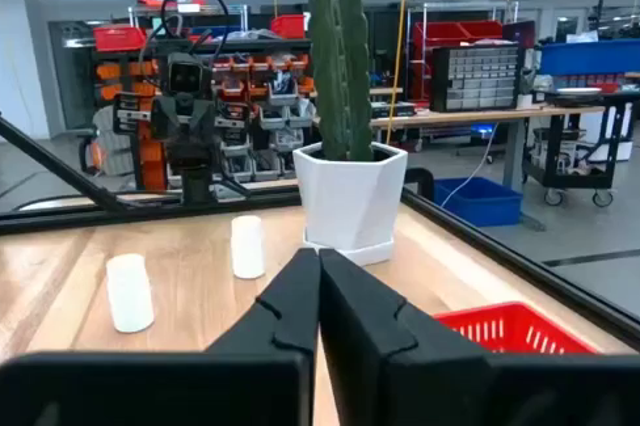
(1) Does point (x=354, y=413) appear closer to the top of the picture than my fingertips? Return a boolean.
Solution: False.
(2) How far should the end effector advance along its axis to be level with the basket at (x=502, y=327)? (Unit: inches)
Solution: The basket at (x=502, y=327): 7.1in.
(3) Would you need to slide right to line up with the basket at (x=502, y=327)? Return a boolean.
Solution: true
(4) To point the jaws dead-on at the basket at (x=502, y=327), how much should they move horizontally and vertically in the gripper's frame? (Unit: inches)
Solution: The gripper should go 6.8in right and 6.4in down.
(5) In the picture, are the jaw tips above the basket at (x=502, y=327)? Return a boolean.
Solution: True.
